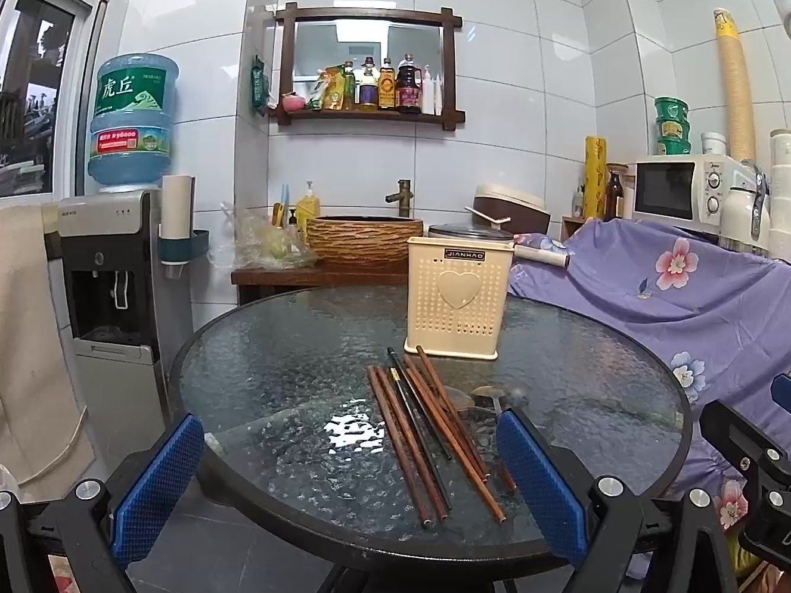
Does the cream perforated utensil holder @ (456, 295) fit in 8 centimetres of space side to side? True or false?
False.

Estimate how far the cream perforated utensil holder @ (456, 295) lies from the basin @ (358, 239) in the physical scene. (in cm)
61.2 centimetres

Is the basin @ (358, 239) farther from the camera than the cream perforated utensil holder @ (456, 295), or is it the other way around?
The basin is the more distant one.

